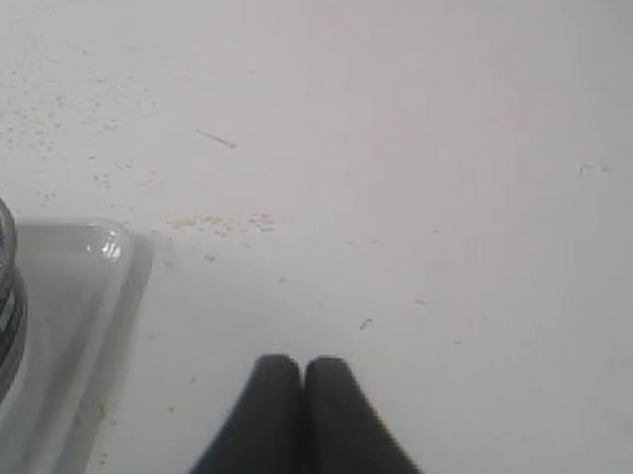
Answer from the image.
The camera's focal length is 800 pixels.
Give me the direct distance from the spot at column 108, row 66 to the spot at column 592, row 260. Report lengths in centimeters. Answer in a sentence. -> From the spot at column 108, row 66 to the spot at column 592, row 260 it is 36.9cm.
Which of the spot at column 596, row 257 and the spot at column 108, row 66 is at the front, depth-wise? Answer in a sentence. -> Of the two, the spot at column 596, row 257 and the spot at column 108, row 66, the one nearest the camera is the spot at column 596, row 257.
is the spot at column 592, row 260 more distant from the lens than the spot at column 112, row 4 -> no
